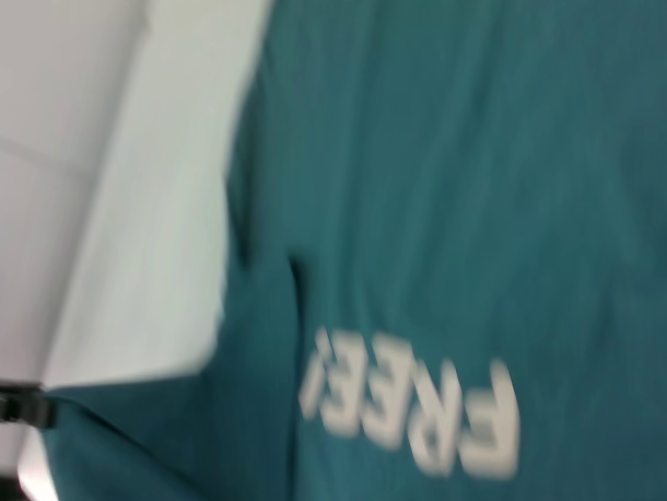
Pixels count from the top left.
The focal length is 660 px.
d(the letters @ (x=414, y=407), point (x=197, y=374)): 0.227 m
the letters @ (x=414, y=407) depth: 0.369 m
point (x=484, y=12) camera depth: 0.410 m
